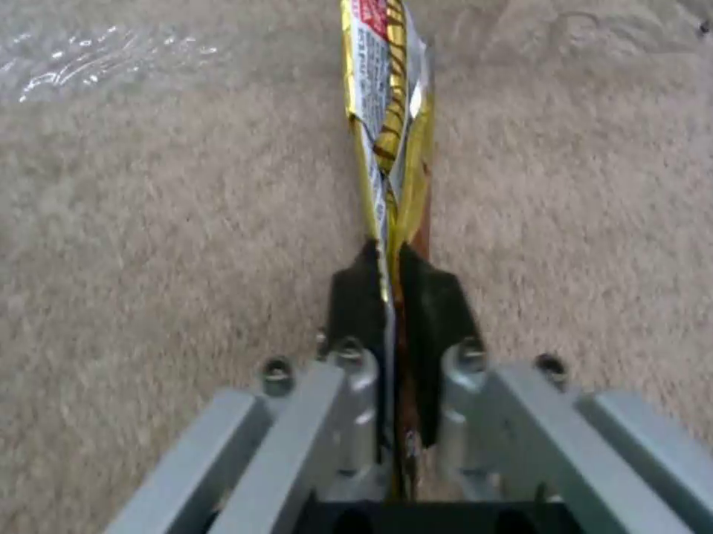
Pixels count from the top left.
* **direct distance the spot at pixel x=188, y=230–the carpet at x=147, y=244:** 17mm
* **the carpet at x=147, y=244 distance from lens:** 153mm
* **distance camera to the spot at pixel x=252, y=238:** 158mm
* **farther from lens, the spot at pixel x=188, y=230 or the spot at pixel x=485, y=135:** the spot at pixel x=485, y=135
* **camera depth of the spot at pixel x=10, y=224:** 150mm
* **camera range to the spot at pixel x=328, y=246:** 159mm
